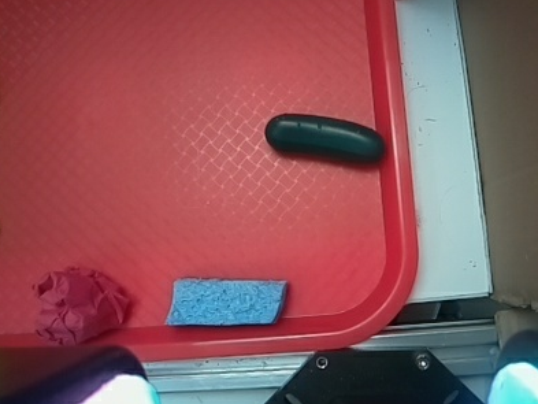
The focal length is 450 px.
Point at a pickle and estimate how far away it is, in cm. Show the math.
Pixel: (325, 137)
Edge pixels: (266, 129), (385, 148)
Apparent size = √((385 − 266)² + (148 − 129)²) = 121 px
True size ≈ 7.3 cm
Depth = focal length × true size / apparent size = 450 × 7.3 / 121 = 27.1 cm
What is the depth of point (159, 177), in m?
0.294
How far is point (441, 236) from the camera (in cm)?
29.6
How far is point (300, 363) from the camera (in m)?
0.283
